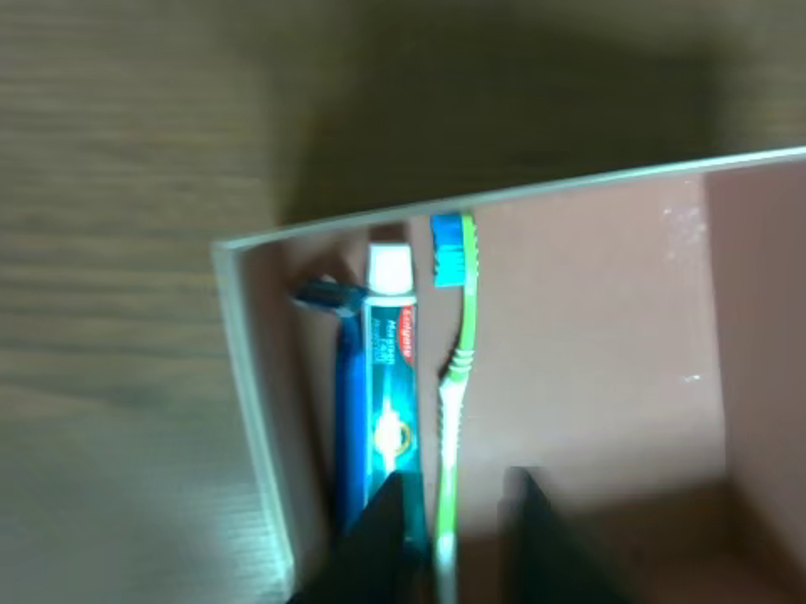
Check: the container at pixel (690, 380) lies to the left of the end effector? Yes or no?
Answer: No.
How far forward of the tool tip is the container at pixel (690, 380), along the tool axis?
Answer: 0.14 m.
